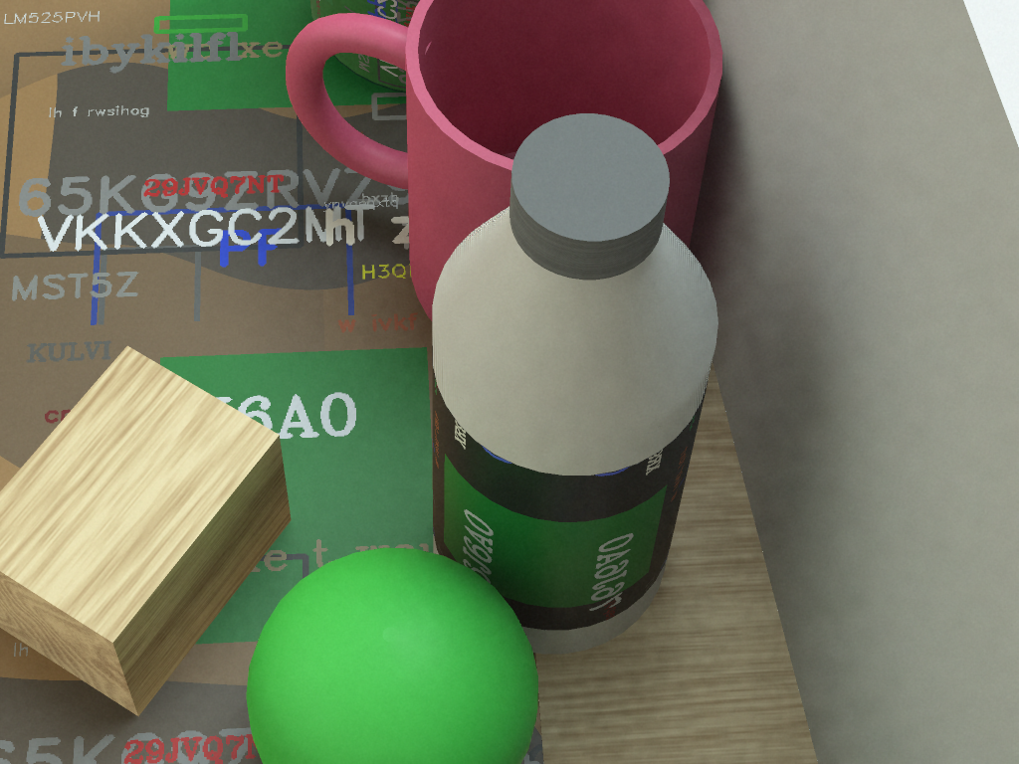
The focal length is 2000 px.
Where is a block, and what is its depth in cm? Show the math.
Pixel: (136, 527)
Opposite edges: (34, 648), (225, 403)
Size in the image = √((225 - 34)² + (648 - 403)²) = 311 px
Real size ≈ 7.7 cm
Depth = focal length × real size / size in the image = 2000 × 7.7 / 311 = 49.5 cm
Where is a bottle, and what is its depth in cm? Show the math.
Pixel: (570, 384)
Opposite edges: (432, 383), (707, 383)
Size in the image = 707 - 432 = 275 px
Real size ≈ 5.9 cm
Depth = focal length × real size / size in the image = 2000 × 5.9 / 275 = 42.9 cm
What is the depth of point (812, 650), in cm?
47.9
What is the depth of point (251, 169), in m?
0.575
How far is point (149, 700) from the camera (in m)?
0.491
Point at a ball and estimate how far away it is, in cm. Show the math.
Pixel: (392, 667)
Opposite edges: (253, 656), (532, 656)
Size in the image = 532 - 253 = 279 px
Real size ≈ 6.3 cm
Depth = focal length × real size / size in the image = 2000 × 6.3 / 279 = 45.2 cm
